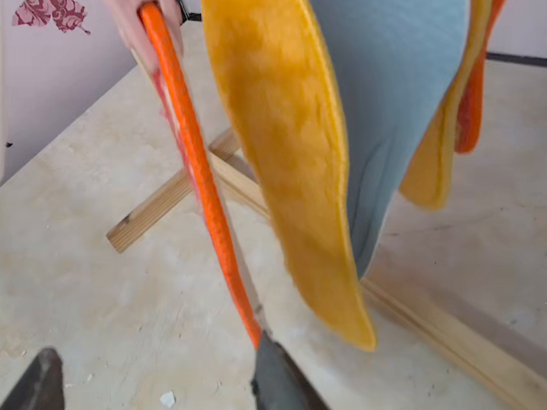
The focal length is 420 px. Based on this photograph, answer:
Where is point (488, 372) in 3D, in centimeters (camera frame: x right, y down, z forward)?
(11.5, 8.5, 30.4)

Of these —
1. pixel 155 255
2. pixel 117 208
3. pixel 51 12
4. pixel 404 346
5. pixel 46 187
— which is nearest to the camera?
pixel 404 346

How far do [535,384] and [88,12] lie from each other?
713 mm

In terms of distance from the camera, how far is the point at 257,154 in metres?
0.204

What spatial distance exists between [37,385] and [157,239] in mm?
385

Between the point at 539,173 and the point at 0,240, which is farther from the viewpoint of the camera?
the point at 0,240

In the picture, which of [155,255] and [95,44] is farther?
[95,44]

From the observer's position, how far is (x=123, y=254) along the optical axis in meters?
0.453

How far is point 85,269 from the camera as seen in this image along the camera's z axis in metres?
0.452

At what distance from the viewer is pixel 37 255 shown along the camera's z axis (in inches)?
18.90

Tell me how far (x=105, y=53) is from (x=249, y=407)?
61.8 centimetres

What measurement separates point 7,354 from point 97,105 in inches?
15.35

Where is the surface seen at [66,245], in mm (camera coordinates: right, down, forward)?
(-247, 49, 479)

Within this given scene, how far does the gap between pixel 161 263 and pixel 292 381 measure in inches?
14.40

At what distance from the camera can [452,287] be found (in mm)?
368

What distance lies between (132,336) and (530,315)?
29.8cm

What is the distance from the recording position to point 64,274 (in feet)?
1.489

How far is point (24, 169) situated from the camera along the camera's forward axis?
595 millimetres

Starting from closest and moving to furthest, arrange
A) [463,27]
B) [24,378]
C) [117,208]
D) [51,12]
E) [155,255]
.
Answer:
1. [24,378]
2. [463,27]
3. [155,255]
4. [117,208]
5. [51,12]

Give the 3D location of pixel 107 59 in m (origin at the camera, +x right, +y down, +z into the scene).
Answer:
(-0.308, -0.253, 0.725)

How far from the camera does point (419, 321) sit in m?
0.328

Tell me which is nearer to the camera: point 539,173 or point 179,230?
point 539,173

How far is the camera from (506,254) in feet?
1.229
